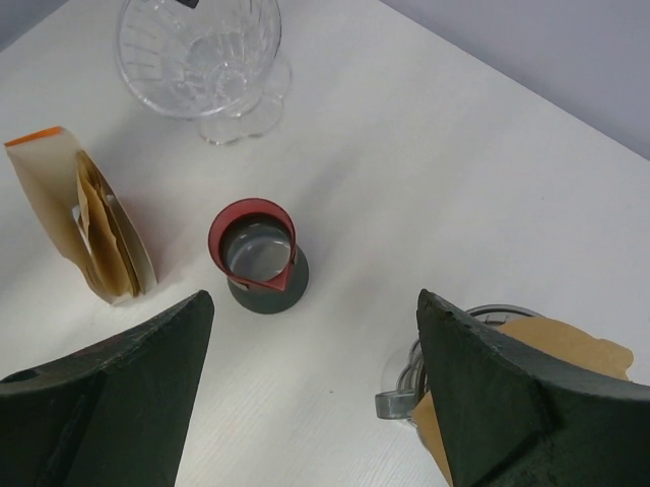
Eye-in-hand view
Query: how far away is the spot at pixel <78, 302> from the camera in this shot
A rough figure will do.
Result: approximately 43 cm
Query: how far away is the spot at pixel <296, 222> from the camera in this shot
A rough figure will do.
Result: approximately 47 cm
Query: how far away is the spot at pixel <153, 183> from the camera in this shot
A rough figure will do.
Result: approximately 48 cm
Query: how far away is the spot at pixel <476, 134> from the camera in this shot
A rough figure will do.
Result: approximately 51 cm
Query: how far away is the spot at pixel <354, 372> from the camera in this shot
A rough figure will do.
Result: approximately 42 cm
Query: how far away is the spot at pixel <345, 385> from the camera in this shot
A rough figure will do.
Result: approximately 42 cm
